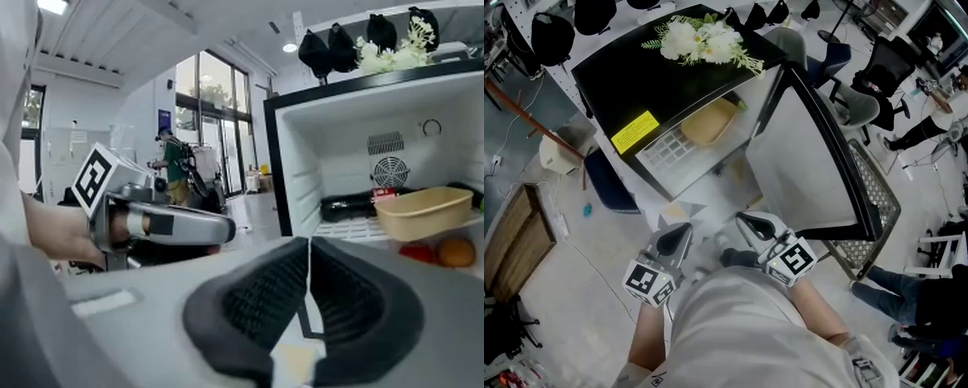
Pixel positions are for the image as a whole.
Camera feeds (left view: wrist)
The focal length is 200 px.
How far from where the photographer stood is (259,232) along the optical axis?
279.6 centimetres

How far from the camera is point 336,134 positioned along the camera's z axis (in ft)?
1.40

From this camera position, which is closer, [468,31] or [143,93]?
[468,31]

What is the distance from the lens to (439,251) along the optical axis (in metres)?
0.31

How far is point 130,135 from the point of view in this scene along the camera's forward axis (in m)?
3.25

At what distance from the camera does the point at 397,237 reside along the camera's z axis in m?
0.25

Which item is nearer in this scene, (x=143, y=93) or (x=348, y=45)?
(x=348, y=45)

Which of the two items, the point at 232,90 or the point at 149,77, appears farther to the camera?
the point at 232,90

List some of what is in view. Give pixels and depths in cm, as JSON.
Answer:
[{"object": "dark bottle", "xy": [348, 205], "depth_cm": 37.9}]

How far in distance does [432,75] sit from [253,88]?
21.830 feet

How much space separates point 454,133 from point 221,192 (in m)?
4.16

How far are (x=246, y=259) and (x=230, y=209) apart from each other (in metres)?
4.08

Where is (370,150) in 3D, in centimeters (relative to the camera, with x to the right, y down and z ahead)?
(30.2, -9.2, 39.2)

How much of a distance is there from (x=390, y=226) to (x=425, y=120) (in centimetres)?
29.4

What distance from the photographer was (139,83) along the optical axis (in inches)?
115.13

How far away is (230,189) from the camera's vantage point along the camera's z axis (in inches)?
222.43

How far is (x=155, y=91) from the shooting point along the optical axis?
11.879 feet

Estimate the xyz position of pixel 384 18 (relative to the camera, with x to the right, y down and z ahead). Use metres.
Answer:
(0.606, -0.791, 0.492)
